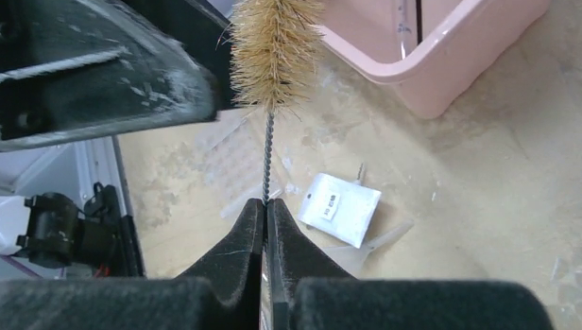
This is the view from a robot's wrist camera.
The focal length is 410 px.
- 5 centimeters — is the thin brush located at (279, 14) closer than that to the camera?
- No
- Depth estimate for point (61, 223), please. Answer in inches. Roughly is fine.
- Around 20 inches
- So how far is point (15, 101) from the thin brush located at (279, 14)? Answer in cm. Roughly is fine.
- Around 10 centimeters
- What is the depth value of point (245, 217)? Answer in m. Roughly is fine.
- Around 0.12 meters
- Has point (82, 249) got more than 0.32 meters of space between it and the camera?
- Yes
